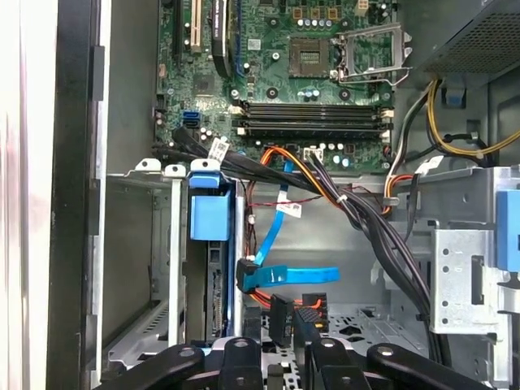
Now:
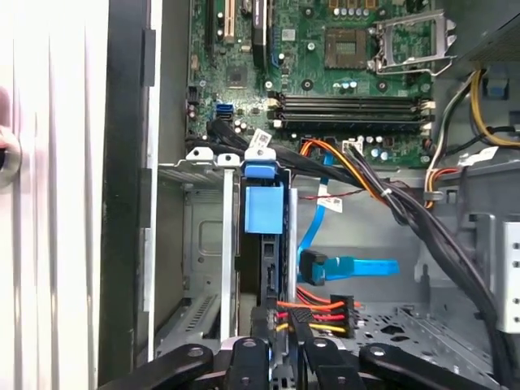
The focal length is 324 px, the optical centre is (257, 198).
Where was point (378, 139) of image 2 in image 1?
[339, 146]
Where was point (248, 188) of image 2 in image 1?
[193, 197]
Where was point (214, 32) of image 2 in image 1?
[181, 41]
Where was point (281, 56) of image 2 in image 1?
[246, 65]
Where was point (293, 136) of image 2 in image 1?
[257, 143]
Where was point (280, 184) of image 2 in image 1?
[227, 193]
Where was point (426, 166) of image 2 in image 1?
[386, 173]
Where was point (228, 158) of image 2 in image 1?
[175, 168]
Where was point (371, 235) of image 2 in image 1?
[335, 238]
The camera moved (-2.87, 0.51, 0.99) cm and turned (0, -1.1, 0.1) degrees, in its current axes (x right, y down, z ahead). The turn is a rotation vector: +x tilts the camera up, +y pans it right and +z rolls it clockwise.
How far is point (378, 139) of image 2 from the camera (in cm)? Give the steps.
Match in image 1: (339, 146)
Lens distortion: small
With the camera's turn undone = (339, 146) rotated by (0, 1.1, -0.1) degrees = (346, 146)
Shift in x = 346 - 378 = -32 px
Pixels from centre = 346 - 257 = 89 px
Depth = (focal length * move right - pixels from centre * move ahead) / shift = (324 * (-2.87) - 89 * 0.99) / (-32) = (-929.88 - 88.11) / (-32) = -1017.99 / (-32) = 31.8 cm
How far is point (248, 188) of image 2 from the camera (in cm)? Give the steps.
Match in image 1: (193, 197)
Lens distortion: small
With the camera's turn undone = (193, 197) rotated by (0, 1.1, -0.1) degrees = (199, 197)
Shift in x = 199 - 248 = -49 px
Pixels from centre = 199 - 257 = -58 px
Depth = (focal length * move right - pixels from centre * move ahead) / shift = (324 * (-2.87) - (-58) * 0.99) / (-49) = (-929.88 - (-57.42)) / (-49) = -872.46 / (-49) = 17.8 cm
